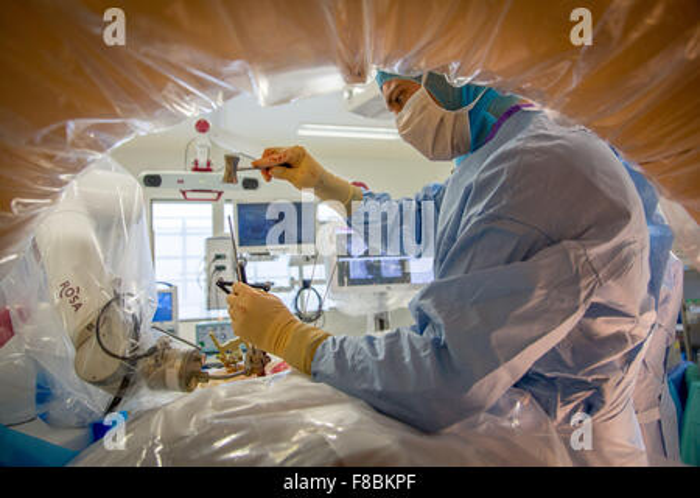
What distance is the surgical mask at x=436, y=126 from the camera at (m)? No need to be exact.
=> 0.85 m
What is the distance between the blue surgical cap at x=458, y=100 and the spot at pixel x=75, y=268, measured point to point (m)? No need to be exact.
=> 0.67 m
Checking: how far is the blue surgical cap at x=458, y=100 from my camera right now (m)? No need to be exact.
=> 0.84 m
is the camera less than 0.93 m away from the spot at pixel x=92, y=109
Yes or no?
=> yes
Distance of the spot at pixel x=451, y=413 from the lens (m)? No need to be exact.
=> 0.60 m
